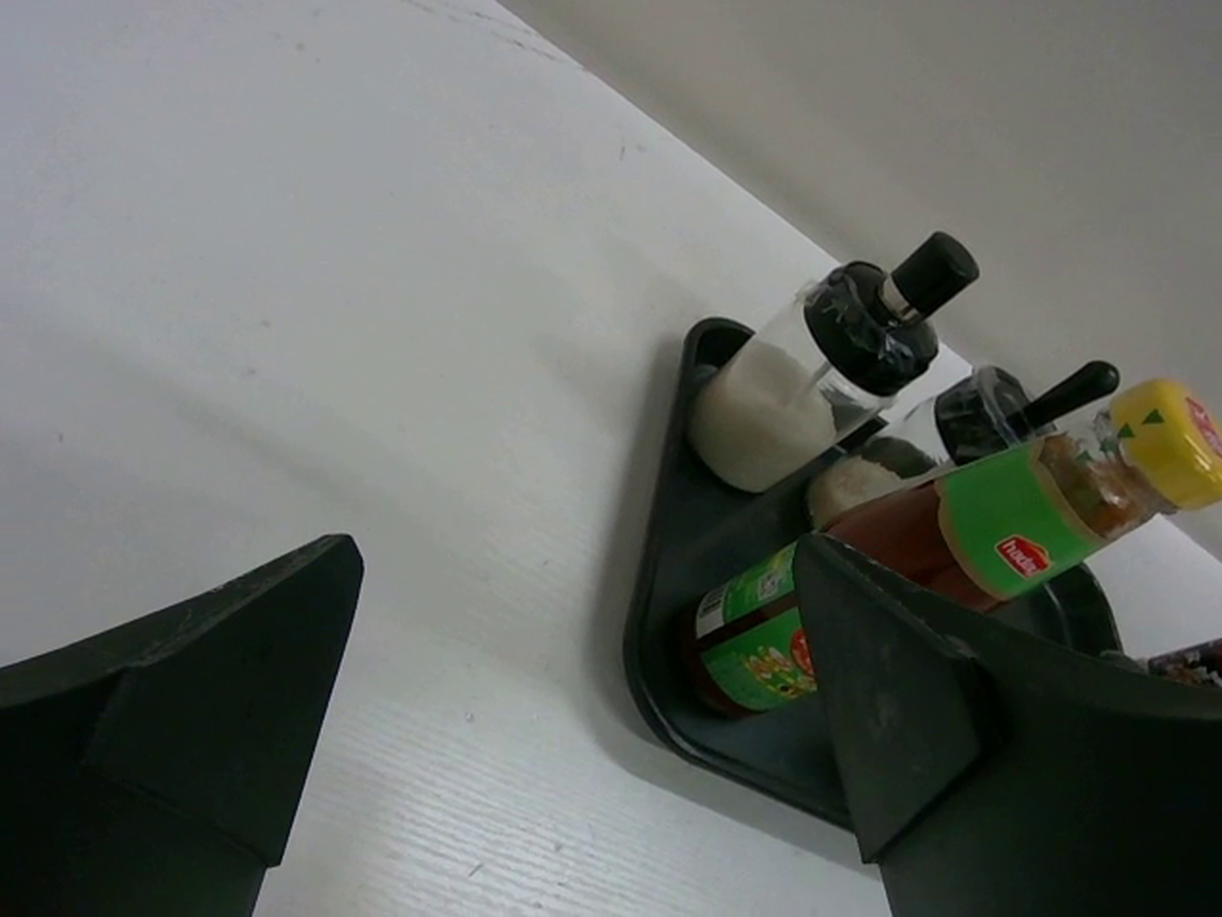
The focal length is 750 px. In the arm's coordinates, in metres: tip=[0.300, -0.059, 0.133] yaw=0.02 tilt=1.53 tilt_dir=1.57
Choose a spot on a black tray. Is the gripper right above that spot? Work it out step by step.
Black tray: at (711, 530)
Where the gripper would land: (375, 718)
Gap right in the image ≈ 0.139 m
Gap up in the image ≈ 0.111 m
Image right, in the arm's axes = (cos(yaw), sin(yaw)) = (cos(0.02), sin(0.02)) = (1.000, 0.020)
Image up, in the arm's axes = (-sin(yaw), cos(yaw)) = (-0.020, 1.000)
Move = gap right × image right + gap up × image up = 0.139 × (1.000, 0.020) + 0.111 × (-0.020, 1.000) = (0.137, 0.114) m
Goal = tip + move = (0.300, -0.059) + (0.137, 0.114) = (0.437, 0.055) m
Distance to move = √(0.137² + 0.114²) = 0.178 m
Lined up (within 0.02 m)? 0.178 ≥ 0.02, so no
